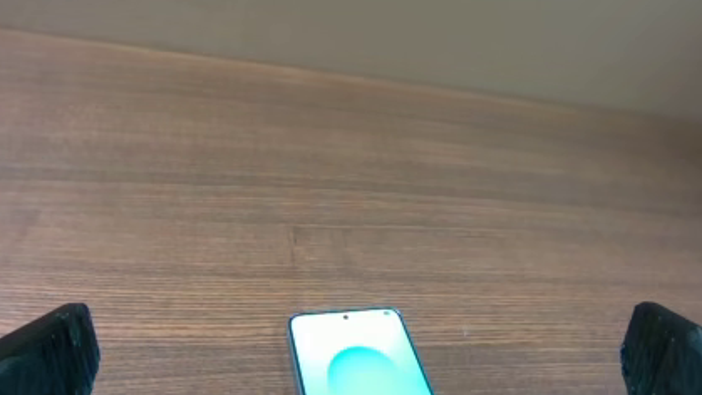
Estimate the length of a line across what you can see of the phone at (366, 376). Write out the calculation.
Physical size: about 6.9 cm
Edges: (296, 381), (424, 373)
Size in pixels = sqrt((424 - 296)^2 + (381 - 373)^2) = 128 px
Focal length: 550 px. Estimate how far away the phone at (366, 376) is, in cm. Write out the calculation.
Depth = focal length * physical size / size in pixels = 550 * 6.9 / 128 = 29.6 cm
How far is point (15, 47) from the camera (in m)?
0.51
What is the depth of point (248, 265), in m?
0.34
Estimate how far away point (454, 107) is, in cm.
63.3
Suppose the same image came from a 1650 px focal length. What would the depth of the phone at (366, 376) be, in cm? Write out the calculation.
Depth = focal length * physical size / size in pixels = 1650 * 6.9 / 128 = 88.9 cm
